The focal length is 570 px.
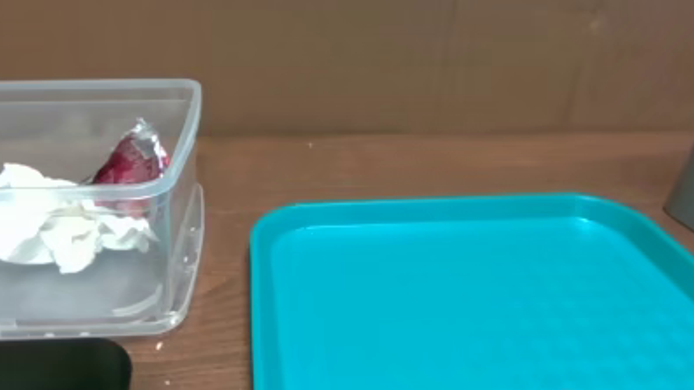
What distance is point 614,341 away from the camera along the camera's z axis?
36.2 centimetres

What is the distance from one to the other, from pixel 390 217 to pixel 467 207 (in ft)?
0.208

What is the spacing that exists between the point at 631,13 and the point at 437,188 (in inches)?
10.69

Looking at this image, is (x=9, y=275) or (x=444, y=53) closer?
(x=9, y=275)

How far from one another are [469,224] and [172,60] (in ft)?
1.087

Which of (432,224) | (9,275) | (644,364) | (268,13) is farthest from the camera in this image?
(268,13)

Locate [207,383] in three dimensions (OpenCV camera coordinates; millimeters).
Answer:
(-78, 105, 306)

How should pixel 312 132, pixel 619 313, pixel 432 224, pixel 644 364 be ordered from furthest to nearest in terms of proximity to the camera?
pixel 312 132
pixel 432 224
pixel 619 313
pixel 644 364

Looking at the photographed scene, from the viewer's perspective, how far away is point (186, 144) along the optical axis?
337mm

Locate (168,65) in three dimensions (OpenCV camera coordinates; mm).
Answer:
(-183, -133, 567)

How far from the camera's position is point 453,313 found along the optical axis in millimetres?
374

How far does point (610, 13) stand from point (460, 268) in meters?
0.343

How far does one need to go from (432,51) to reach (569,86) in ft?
0.504

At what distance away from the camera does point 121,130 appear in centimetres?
44.2

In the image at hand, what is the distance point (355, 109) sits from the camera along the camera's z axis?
615 mm

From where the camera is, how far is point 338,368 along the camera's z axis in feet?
1.061

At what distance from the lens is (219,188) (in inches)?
19.97

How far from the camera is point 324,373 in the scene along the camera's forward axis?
320 millimetres

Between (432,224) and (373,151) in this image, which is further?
(373,151)

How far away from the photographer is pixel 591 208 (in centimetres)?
48.4

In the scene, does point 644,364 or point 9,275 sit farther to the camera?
point 644,364

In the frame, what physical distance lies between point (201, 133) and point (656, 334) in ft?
1.461

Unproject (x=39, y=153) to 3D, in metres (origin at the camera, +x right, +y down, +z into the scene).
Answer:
(-0.256, -0.035, 0.444)
